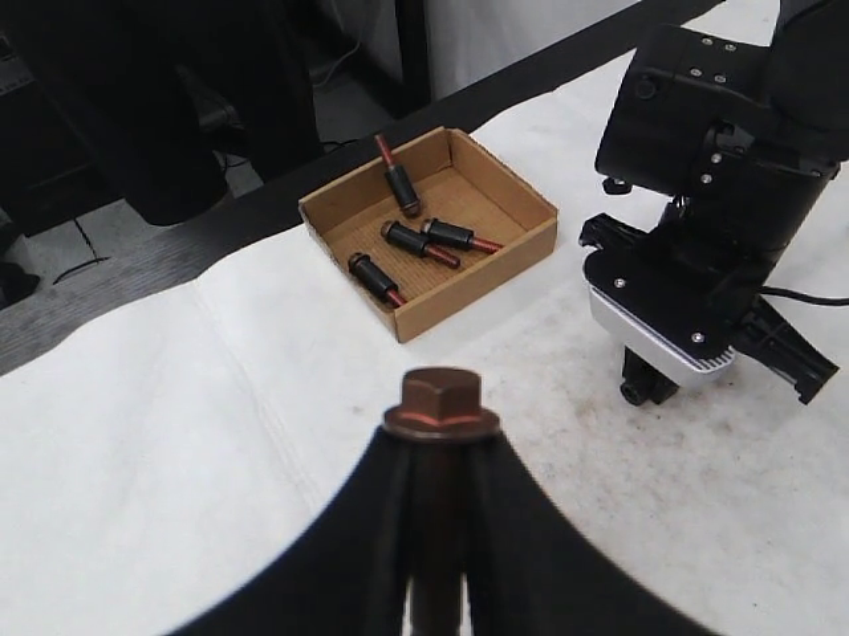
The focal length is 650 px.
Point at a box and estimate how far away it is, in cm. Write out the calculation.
Location: (484, 285)
Edges: (354, 283), (503, 163)
Apparent span = √((503 − 354)² + (283 − 163)²) = 191 px
Physical span ≈ 16.0 cm
Depth = focal length × physical span / apparent span = 650 × 16.0 / 191 = 54.5 cm
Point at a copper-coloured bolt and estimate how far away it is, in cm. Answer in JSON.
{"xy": [442, 403], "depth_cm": 10.9}
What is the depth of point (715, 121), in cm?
28.0
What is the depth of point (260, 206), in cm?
60.8
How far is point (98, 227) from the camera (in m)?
1.647
